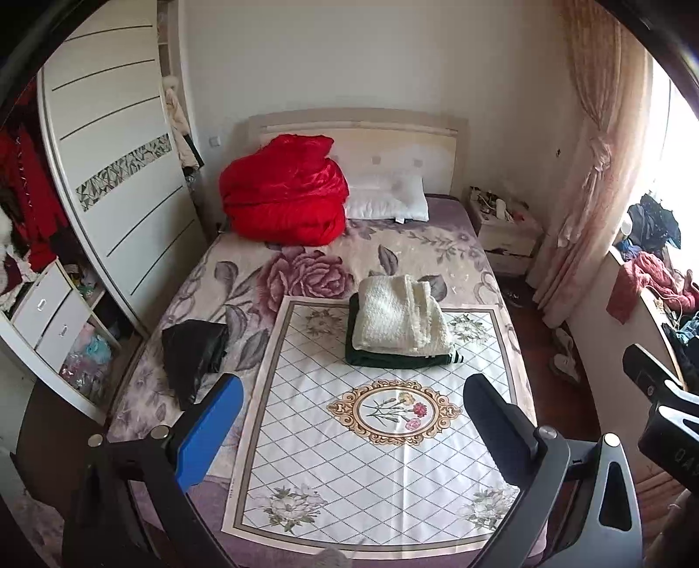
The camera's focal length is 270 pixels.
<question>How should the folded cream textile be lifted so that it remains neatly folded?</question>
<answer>It should be supported from beneath and lifted slowly while being kept level, so that its layers do not slip apart.</answer>
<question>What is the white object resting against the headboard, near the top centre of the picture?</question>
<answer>It is a white pillow.</answer>
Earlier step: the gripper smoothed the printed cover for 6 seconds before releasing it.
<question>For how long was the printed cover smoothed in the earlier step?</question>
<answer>For 6 seconds.</answer>
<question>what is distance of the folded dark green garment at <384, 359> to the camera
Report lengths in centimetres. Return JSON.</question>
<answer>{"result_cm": 79.6}</answer>
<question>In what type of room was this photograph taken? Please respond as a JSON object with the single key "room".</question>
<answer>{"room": "bedroom"}</answer>
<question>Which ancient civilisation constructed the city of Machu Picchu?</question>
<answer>Machu Picchu was constructed by the Inca civilisation.</answer>
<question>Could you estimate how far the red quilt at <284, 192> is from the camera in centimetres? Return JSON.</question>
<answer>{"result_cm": 111.2}</answer>
